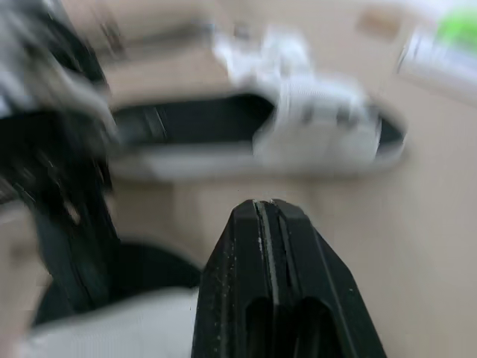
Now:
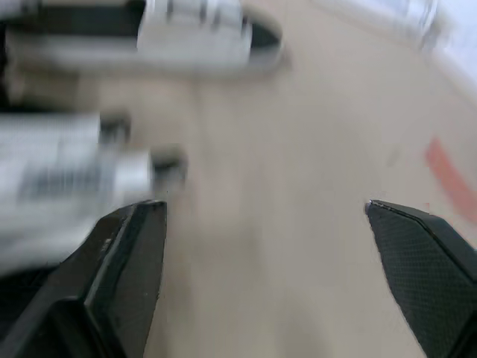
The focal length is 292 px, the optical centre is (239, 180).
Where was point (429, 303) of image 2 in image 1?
on the gripper
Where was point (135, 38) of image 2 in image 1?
[249, 142]
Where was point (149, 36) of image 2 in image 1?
[271, 140]
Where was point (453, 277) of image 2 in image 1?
on the gripper
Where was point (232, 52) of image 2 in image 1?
[360, 151]
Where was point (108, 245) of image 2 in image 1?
on the gripper
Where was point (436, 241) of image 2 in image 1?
on the gripper
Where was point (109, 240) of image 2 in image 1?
on the gripper
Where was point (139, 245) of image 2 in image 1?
on the gripper
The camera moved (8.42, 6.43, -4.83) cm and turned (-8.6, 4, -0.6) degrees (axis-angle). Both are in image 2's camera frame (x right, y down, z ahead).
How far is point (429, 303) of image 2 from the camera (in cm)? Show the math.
Match in image 1: it moves with the camera, so can't triangulate
Depth: about 7.1 cm
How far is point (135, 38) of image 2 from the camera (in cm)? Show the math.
Match in image 1: (249, 142)
Lens distortion: small
With the camera's turn undone = (249, 142) rotated by (8.6, -4, 0.6) degrees = (229, 96)
Parallax in x = 229 - 135 = 94 px
Pixels from centre = 229 - 239 = -10 px
Depth = (focal length * move right - pixels from centre * move ahead) / parallax = (292 * 8.42 - (-10) * (-4.83)) / 94 = (2458.64 - 48.3) / 94 = 2410.34 / 94 = 25.6 cm
